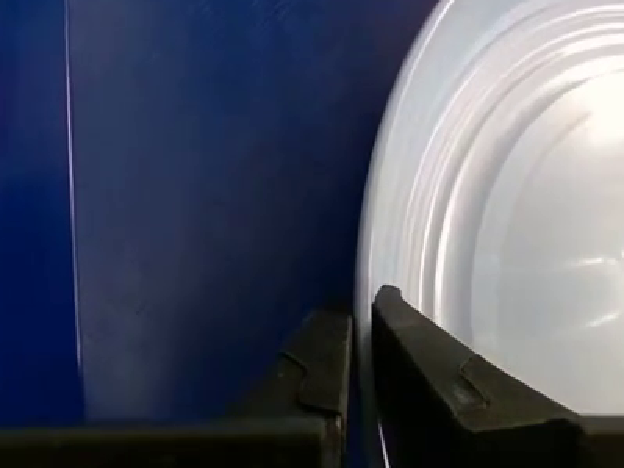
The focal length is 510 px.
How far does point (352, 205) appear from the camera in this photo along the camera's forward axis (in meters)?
0.140

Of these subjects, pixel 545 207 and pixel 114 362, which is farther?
pixel 545 207

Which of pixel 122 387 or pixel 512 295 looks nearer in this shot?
pixel 122 387

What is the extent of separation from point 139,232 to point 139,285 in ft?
0.044

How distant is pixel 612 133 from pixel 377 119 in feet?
0.234

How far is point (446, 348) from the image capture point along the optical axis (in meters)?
0.075

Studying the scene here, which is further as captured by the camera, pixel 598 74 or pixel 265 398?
pixel 598 74

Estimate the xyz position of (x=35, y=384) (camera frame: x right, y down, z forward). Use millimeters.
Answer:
(-61, 33, 113)

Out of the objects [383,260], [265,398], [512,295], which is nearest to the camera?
[265,398]

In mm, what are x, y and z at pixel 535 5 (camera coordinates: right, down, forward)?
(61, -62, 135)

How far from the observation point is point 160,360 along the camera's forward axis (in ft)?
0.398

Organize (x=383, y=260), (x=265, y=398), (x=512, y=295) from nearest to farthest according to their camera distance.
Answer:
(x=265, y=398) < (x=383, y=260) < (x=512, y=295)

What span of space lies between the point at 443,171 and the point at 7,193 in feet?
0.342

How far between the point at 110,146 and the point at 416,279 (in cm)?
8.5

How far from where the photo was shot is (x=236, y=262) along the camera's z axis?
130 millimetres

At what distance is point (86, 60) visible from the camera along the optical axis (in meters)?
0.135

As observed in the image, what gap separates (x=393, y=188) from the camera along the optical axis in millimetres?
123

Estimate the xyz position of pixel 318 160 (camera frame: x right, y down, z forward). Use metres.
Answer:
(0.002, -0.021, 0.142)

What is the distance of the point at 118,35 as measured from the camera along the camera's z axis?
13.8 centimetres

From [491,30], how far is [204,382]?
0.116 metres

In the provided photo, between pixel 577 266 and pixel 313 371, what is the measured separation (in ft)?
0.349

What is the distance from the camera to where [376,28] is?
0.511 feet

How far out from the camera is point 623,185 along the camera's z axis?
0.486 feet
